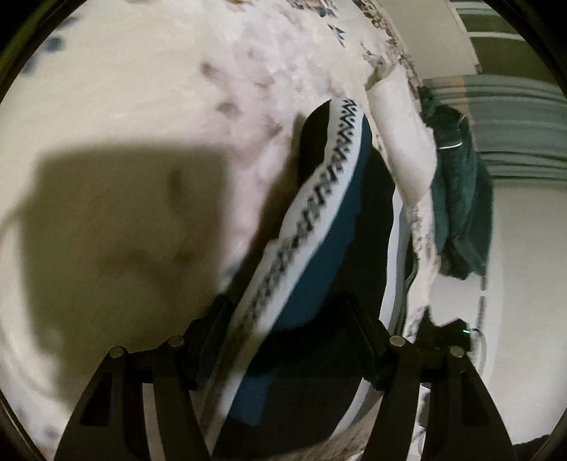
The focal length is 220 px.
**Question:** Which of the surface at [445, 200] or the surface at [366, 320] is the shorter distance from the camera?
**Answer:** surface at [366, 320]

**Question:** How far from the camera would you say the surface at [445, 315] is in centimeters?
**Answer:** 79.5

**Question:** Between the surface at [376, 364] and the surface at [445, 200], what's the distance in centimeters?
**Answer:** 82.6

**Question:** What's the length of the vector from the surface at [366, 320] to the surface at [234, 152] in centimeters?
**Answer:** 10.7

